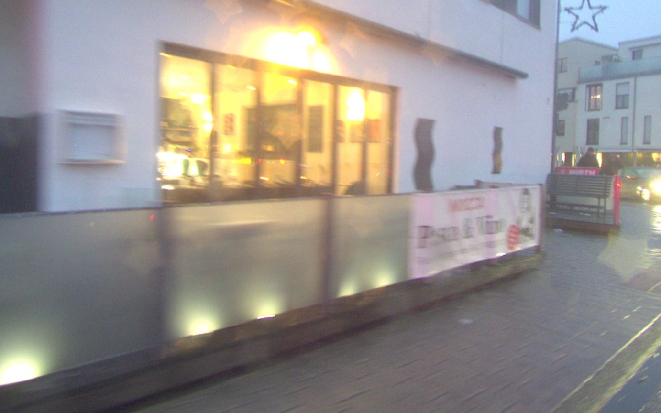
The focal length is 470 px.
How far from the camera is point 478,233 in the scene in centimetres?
546

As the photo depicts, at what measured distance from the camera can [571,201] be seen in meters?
12.3

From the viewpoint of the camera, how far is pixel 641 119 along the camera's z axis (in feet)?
143

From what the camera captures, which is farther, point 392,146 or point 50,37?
point 392,146

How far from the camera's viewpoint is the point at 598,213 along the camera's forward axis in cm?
1124

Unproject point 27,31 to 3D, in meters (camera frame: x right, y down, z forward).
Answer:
(-3.16, -1.75, 4.66)

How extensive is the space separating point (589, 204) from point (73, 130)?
11677mm

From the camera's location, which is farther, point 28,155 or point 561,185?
point 561,185

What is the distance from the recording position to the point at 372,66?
7374mm

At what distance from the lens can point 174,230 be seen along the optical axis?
199 inches

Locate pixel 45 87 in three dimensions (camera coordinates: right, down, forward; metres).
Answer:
(-2.62, -1.05, 4.17)

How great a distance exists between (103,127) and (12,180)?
129 centimetres

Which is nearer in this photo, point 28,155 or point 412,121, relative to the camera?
point 28,155

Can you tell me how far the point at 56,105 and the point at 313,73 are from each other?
11.2ft

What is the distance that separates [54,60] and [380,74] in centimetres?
480

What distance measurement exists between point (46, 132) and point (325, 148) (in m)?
6.34

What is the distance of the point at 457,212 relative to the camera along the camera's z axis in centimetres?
507

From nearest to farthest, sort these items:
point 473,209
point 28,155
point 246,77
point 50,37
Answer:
point 50,37
point 28,155
point 473,209
point 246,77

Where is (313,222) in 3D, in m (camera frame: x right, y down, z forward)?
(-0.14, 0.12, 3.73)

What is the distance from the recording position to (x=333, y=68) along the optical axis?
6770mm

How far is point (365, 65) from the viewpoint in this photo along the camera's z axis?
727cm

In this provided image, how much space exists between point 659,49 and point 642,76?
2874 millimetres

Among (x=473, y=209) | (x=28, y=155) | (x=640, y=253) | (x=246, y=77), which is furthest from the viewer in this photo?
(x=246, y=77)
